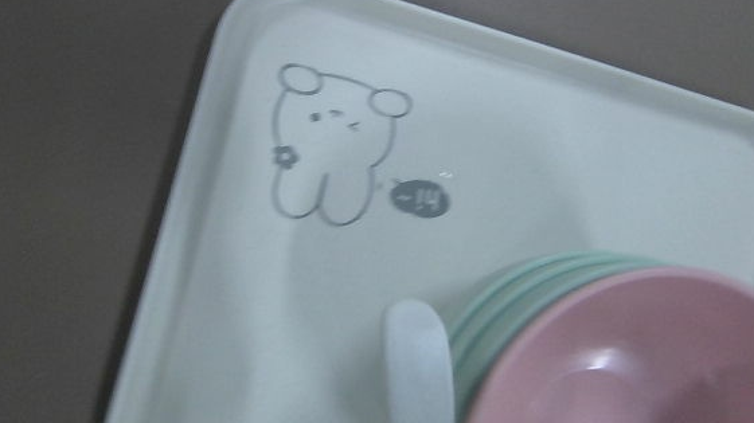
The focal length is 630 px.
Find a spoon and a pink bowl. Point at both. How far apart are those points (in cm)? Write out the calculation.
Spoon: pixel (418, 367), depth ≈ 14.4 cm
Pink bowl: pixel (644, 376), depth ≈ 26.3 cm
Offset in the image plane ≈ 11.4 cm
Depth offset = 26.3 - 14.4 = 11.9 cm
Total distance = √(offset in the image plane² + depth offset²) = √(11.4² + 11.9²) = 16.5 cm
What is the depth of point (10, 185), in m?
0.232
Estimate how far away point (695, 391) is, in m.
0.252
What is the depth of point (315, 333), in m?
0.259
